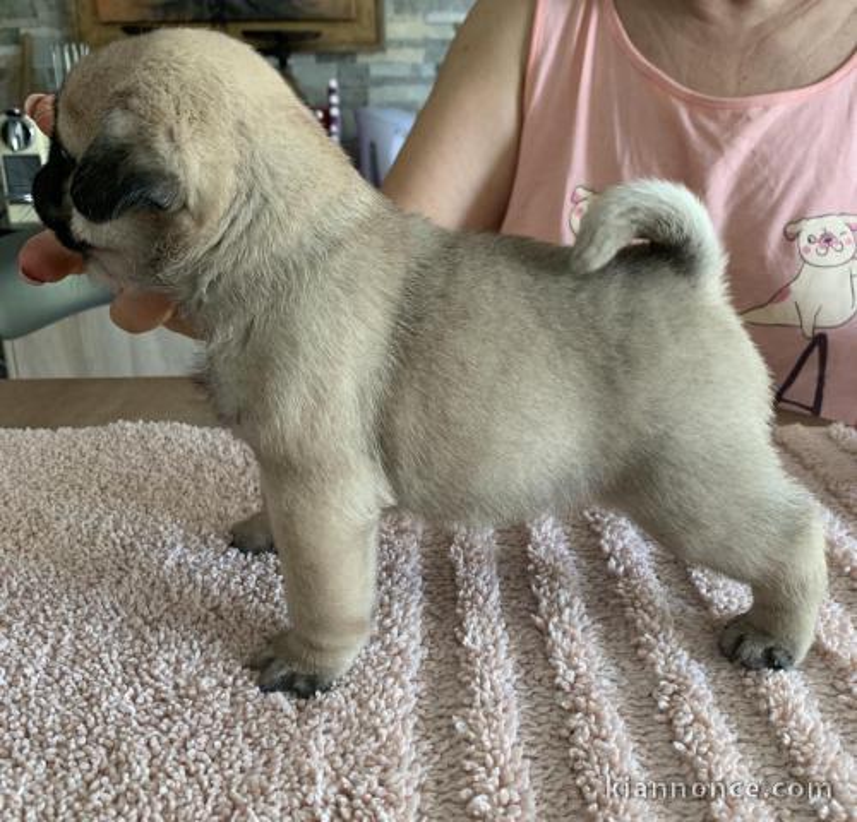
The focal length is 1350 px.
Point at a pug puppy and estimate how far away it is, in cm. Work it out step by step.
Pixel: (425, 351)
Endpoints: (55, 146), (823, 564)
Apparent size = √((823 - 55)² + (564 - 146)²) = 874 px
Physical size ≈ 26.0 cm
Distance from the camera = focal length · physical size / apparent size = 1350 · 26.0 / 874 = 40.2 cm
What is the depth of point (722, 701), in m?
0.401
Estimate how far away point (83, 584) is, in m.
0.448
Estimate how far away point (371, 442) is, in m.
0.406
